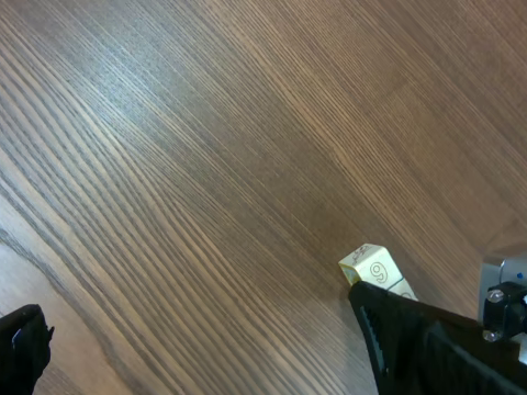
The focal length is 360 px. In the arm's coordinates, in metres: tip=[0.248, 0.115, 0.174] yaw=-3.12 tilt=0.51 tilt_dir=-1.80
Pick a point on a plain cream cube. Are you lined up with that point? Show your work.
Plain cream cube: at (368, 264)
Where the gripper would land: (187, 248)
Error right in the picture ≈ 0.136 m
Error up in the picture ≈ -0.011 m
Picture right, in the arm's axes = (cos(yaw), sin(yaw)) = (cos(-3.12), sin(-3.12)) = (-1.000, -0.022)
Picture up, in the arm's axes = (-sin(yaw), cos(yaw)) = (0.022, -1.000)
Move = error right × picture right + error up × picture up = 0.136 × (-1.000, -0.022) + (-0.011) × (0.022, -1.000) = (-0.136, 0.008) m
Target = tip + move = (0.248, 0.115) + (-0.136, 0.008) = (0.112, 0.123) m
Length of the move = √((-0.136)² + 0.008²) = 0.136 m
Lined up (within 0.02 m)? 0.136 ≥ 0.02, so no
